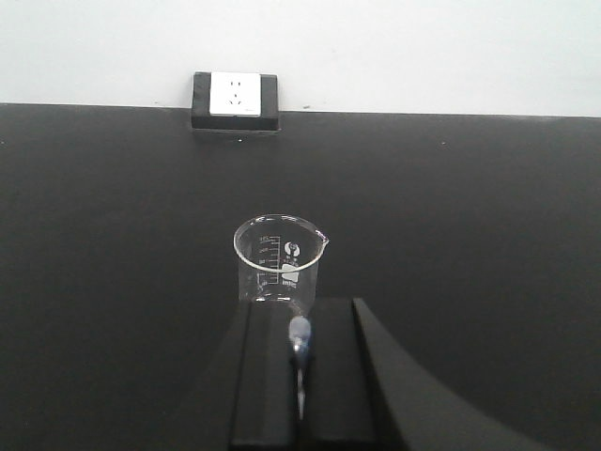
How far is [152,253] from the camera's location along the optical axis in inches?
20.18

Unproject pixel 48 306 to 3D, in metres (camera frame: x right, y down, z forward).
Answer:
(-0.237, 0.090, 0.441)

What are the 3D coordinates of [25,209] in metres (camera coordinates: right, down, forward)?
(-0.332, -0.001, 0.566)

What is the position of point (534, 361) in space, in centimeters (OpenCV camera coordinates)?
(20.9, 13.4, 41.9)

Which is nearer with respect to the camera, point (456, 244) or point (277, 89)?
point (456, 244)

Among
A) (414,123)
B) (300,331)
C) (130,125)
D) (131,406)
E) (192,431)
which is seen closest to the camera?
(192,431)

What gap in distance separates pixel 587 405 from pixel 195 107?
66.3cm

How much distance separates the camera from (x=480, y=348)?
42.7cm

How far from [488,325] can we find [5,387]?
424 mm

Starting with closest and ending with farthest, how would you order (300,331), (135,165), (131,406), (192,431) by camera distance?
(192,431)
(300,331)
(131,406)
(135,165)

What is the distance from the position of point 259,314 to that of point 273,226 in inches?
12.45

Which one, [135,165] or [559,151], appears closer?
[135,165]

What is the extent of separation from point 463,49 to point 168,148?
0.539m

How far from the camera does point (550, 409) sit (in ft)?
1.250

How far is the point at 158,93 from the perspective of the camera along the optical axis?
0.835m

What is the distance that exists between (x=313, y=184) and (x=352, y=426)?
0.589 meters

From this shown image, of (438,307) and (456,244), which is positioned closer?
(438,307)

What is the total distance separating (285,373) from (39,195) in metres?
0.605

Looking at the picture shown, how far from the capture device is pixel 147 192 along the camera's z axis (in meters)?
0.615

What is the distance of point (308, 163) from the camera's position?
70.6cm

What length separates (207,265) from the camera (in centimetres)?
50.0

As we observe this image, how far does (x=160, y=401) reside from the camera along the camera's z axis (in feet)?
1.206

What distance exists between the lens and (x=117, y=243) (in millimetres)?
523
